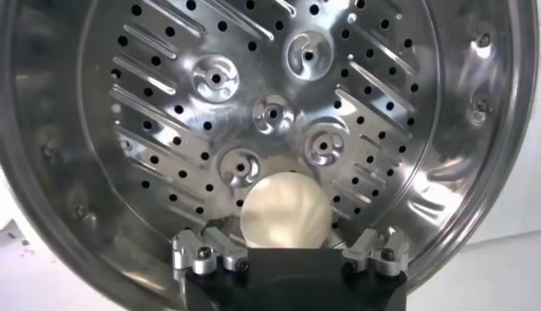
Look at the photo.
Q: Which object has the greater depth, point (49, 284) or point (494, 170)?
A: Point (49, 284)
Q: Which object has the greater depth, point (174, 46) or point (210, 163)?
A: Point (210, 163)
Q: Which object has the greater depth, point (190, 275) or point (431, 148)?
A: Point (431, 148)
